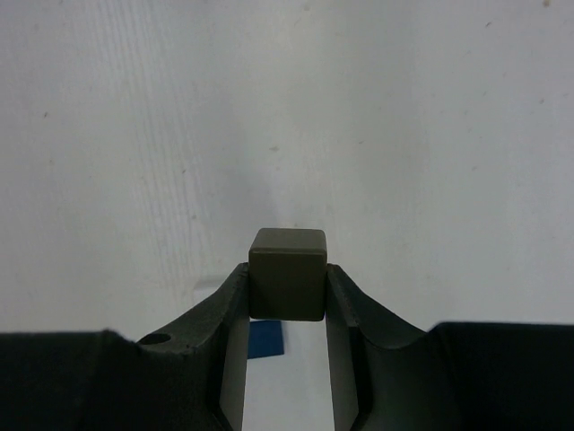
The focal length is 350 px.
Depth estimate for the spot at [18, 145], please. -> The spot at [18, 145] sits about 9.6 in away.
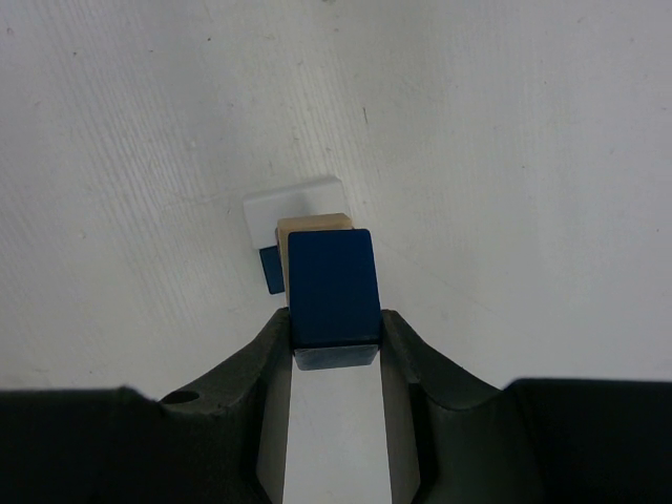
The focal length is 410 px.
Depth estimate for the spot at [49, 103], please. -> The spot at [49, 103] sits about 8.1 in away.
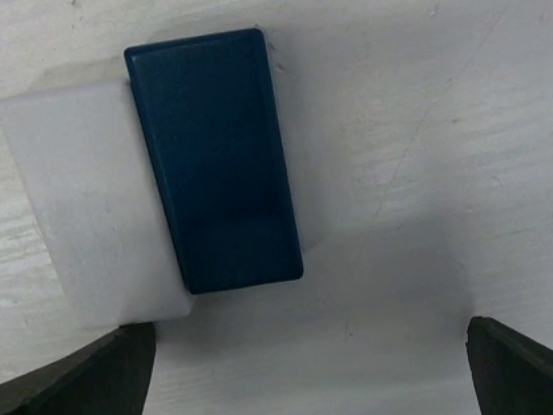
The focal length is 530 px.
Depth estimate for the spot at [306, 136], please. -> The spot at [306, 136] sits about 5.1 in away.
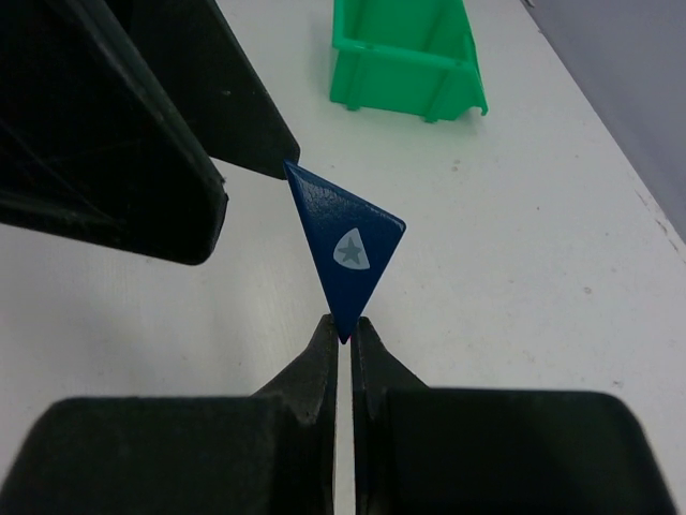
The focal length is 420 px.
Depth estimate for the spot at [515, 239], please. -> The spot at [515, 239] sits about 16.7 in away.
